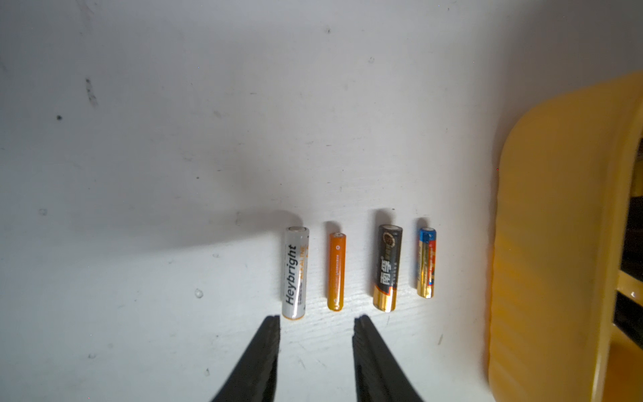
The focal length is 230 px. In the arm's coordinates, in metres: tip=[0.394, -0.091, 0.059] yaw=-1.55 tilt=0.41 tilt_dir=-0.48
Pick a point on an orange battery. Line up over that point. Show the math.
Orange battery: pixel (338, 238)
Where the gripper would land: (307, 285)
Offset right in the picture ≈ 0.018 m
Offset up in the picture ≈ 0.024 m
Picture right, in the arm's axes = (cos(yaw), sin(yaw)) = (cos(-1.55), sin(-1.55)) = (0.021, -1.000)
Picture up, in the arm's axes = (-sin(yaw), cos(yaw)) = (1.000, 0.021)
Move = offset right × picture right + offset up × picture up = 0.018 × (0.021, -1.000) + 0.024 × (1.000, 0.021) = (0.024, -0.017) m
New position = tip + move = (0.394, -0.091) + (0.024, -0.017) = (0.418, -0.108) m
Length of the move = √(0.024² + (-0.017)²) = 0.029 m
Lined up already (within 0.02 m)? 0.029 ≥ 0.02, so no
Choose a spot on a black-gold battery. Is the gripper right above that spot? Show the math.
Black-gold battery: pixel (389, 242)
Where the gripper would land: (307, 285)
Offset right in the picture ≈ 0.048 m
Offset up in the picture ≈ 0.021 m
Picture right, in the arm's axes = (cos(yaw), sin(yaw)) = (cos(-1.55), sin(-1.55)) = (0.021, -1.000)
Picture up, in the arm's axes = (-sin(yaw), cos(yaw)) = (1.000, 0.021)
Move = offset right × picture right + offset up × picture up = 0.048 × (0.021, -1.000) + 0.021 × (1.000, 0.021) = (0.022, -0.048) m
New position = tip + move = (0.394, -0.091) + (0.022, -0.048) = (0.416, -0.139) m
Length of the move = √(0.022² + (-0.048)²) = 0.053 m
Lined up (within 0.02 m)? 0.053 ≥ 0.02, so no
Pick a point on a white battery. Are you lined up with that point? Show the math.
White battery: pixel (295, 258)
Where the gripper would land: (307, 285)
Offset right in the picture ≈ -0.007 m
Offset up in the picture ≈ 0.016 m
Picture right, in the arm's axes = (cos(yaw), sin(yaw)) = (cos(-1.55), sin(-1.55)) = (0.021, -1.000)
Picture up, in the arm's axes = (-sin(yaw), cos(yaw)) = (1.000, 0.021)
Move = offset right × picture right + offset up × picture up = -0.007 × (0.021, -1.000) + 0.016 × (1.000, 0.021) = (0.016, 0.007) m
New position = tip + move = (0.394, -0.091) + (0.016, 0.007) = (0.410, -0.084) m
Length of the move = √(0.016² + 0.007²) = 0.017 m
Lined up (within 0.02 m)? 0.017 < 0.02, so yes
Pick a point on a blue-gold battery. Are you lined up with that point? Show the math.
Blue-gold battery: pixel (427, 233)
Where the gripper would land: (307, 285)
Offset right in the picture ≈ 0.077 m
Offset up in the picture ≈ 0.023 m
Picture right, in the arm's axes = (cos(yaw), sin(yaw)) = (cos(-1.55), sin(-1.55)) = (0.021, -1.000)
Picture up, in the arm's axes = (-sin(yaw), cos(yaw)) = (1.000, 0.021)
Move = offset right × picture right + offset up × picture up = 0.077 × (0.021, -1.000) + 0.023 × (1.000, 0.021) = (0.025, -0.077) m
New position = tip + move = (0.394, -0.091) + (0.025, -0.077) = (0.419, -0.168) m
Length of the move = √(0.025² + (-0.077)²) = 0.081 m
Lined up (within 0.02 m)? 0.081 ≥ 0.02, so no
